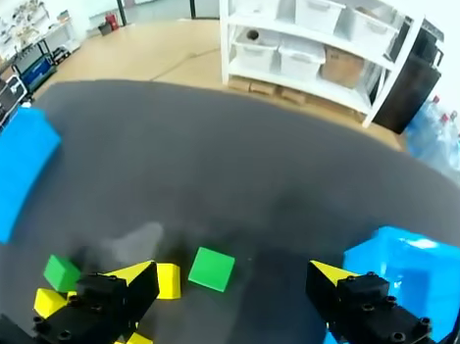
The physical width of the green cube at (212, 267) comes out to 3.1 cm.
